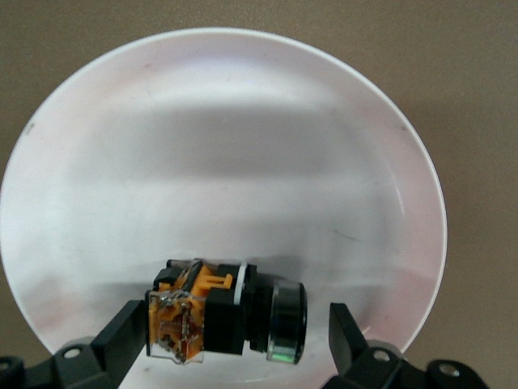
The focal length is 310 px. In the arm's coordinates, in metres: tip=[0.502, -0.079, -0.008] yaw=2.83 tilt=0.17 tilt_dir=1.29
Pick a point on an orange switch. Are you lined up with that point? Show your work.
Orange switch: at (214, 312)
Spot straight below the gripper: (240, 309)
Error right in the picture ≈ -0.008 m
Error up in the picture ≈ 0.023 m
Picture right, in the arm's axes = (cos(yaw), sin(yaw)) = (cos(2.83), sin(2.83)) = (-0.952, 0.307)
Picture up, in the arm's axes = (-sin(yaw), cos(yaw)) = (-0.307, -0.952)
Move = error right × picture right + error up × picture up = -0.008 × (-0.952, 0.307) + 0.023 × (-0.307, -0.952) = (0.001, -0.024) m
Goal = tip + move = (0.502, -0.079) + (0.001, -0.024) = (0.503, -0.103) m
Distance to move = √(0.001² + (-0.024)²) = 0.024 m
Lined up (within 0.02 m)? 0.024 ≥ 0.02, so no
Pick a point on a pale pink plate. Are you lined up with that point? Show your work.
Pale pink plate: at (242, 121)
Spot straight below the gripper: (240, 309)
Error right in the picture ≈ 0.004 m
Error up in the picture ≈ 0.096 m
Picture right, in the arm's axes = (cos(yaw), sin(yaw)) = (cos(2.83), sin(2.83)) = (-0.952, 0.307)
Picture up, in the arm's axes = (-sin(yaw), cos(yaw)) = (-0.307, -0.952)
Move = error right × picture right + error up × picture up = 0.004 × (-0.952, 0.307) + 0.096 × (-0.307, -0.952) = (-0.033, -0.090) m
Goal = tip + move = (0.502, -0.079) + (-0.033, -0.090) = (0.469, -0.169) m
Distance to move = √((-0.033)² + (-0.090)²) = 0.096 m
Lined up (within 0.02 m)? 0.096 ≥ 0.02, so no
